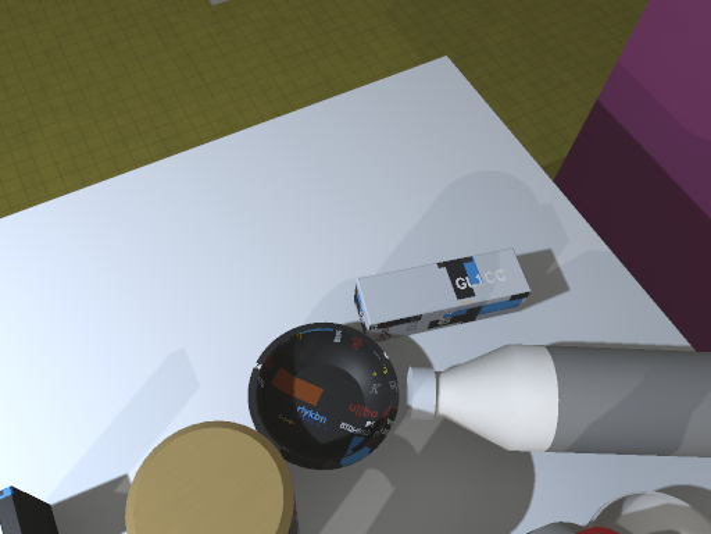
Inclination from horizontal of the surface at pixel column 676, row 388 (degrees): 4
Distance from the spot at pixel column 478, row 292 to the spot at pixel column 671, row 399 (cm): 12.4
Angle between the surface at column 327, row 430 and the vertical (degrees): 90
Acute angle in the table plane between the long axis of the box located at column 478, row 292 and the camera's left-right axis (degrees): 14
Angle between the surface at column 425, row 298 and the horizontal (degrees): 0
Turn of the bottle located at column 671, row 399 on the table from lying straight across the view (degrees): 1
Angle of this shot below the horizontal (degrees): 60
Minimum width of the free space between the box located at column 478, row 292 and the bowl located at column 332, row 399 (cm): 0.5
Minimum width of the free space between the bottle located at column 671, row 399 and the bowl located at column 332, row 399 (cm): 0.6
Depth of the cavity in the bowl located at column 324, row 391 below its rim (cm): 2.4
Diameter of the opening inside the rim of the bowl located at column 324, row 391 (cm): 7.9
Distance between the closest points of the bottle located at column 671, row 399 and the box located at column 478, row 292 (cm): 3.2
